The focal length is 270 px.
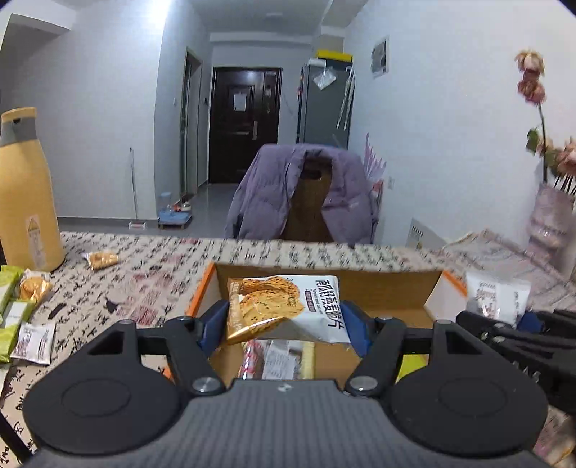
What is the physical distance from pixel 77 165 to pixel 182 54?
1787mm

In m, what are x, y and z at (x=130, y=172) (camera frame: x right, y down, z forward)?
(-1.586, -0.683, 2.348)

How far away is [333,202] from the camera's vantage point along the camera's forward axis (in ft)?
3.586

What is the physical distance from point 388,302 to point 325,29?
384.7cm

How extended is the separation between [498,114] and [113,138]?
3.024 m

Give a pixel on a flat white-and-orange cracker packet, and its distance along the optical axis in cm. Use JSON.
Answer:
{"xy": [288, 306], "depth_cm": 14.2}

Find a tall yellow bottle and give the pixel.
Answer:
[25,194]

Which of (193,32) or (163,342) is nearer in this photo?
(163,342)

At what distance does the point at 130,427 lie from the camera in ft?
0.124

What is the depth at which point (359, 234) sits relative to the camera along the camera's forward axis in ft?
3.682

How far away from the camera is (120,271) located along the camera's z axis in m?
0.405

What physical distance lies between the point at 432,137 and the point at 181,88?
2928 millimetres

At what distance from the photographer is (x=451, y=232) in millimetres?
1108

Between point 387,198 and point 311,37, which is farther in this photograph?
point 311,37

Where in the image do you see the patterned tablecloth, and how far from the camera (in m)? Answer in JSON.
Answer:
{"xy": [144, 274], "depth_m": 0.413}

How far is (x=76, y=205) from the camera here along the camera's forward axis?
2.380 m

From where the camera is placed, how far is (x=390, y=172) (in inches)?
70.52

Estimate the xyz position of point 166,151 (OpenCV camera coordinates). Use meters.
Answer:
(-1.328, -0.973, 2.658)

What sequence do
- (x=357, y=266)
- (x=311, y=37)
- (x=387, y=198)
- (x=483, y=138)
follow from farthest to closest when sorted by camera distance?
(x=311, y=37) → (x=387, y=198) → (x=483, y=138) → (x=357, y=266)

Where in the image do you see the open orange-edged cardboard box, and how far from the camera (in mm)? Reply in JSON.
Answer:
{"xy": [407, 288], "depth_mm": 357}

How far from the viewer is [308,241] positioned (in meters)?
1.158
